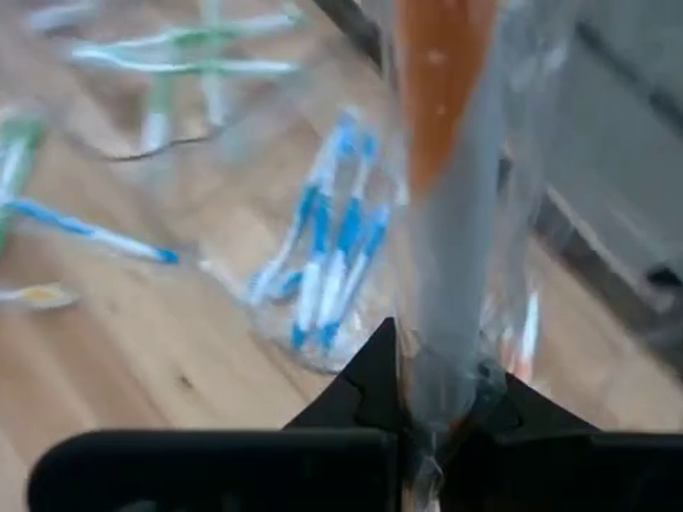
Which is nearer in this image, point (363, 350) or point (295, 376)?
point (363, 350)

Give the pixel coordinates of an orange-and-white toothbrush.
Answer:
(443, 169)

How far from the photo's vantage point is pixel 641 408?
1.178ft

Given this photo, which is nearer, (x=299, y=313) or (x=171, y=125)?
(x=299, y=313)

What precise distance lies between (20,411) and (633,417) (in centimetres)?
44.7

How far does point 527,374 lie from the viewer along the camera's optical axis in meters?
0.356

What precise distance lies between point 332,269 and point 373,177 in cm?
8.9

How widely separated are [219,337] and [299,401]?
0.074 meters

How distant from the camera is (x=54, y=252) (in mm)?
348

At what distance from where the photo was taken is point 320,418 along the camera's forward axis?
62 mm

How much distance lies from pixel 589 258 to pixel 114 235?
1.282ft

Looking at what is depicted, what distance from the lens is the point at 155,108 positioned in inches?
15.71

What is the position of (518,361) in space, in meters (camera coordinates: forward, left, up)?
(0.359, -0.141, -0.084)

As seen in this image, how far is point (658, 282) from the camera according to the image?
0.396 metres

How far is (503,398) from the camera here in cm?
6.6

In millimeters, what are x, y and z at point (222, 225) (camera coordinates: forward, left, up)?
(370, 93, 24)

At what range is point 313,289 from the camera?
13.94 inches

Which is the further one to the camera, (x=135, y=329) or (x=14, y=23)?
(x=14, y=23)
